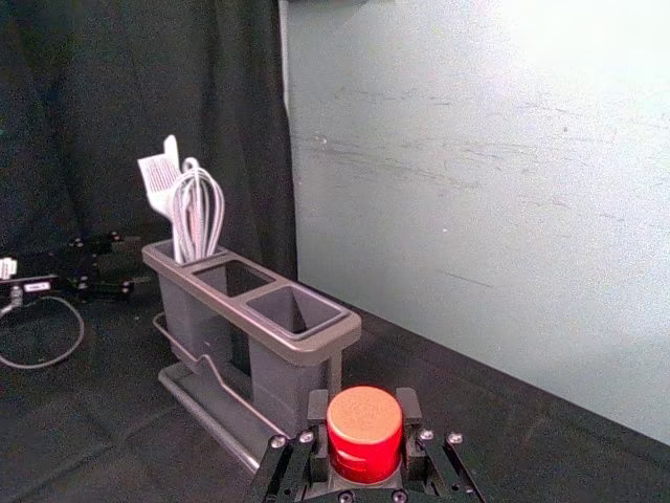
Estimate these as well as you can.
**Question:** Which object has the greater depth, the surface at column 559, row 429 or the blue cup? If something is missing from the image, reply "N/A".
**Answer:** N/A

**Question:** I want to know how far the red cap is from the camera. Measure in centimetres. Round it. Number only. If something is missing from the image, reply "N/A".
**Answer:** 13

**Question:** What's the range from the camera to the surface at column 207, row 267 (centimetres)? Round it. Number only.
**Answer:** 36

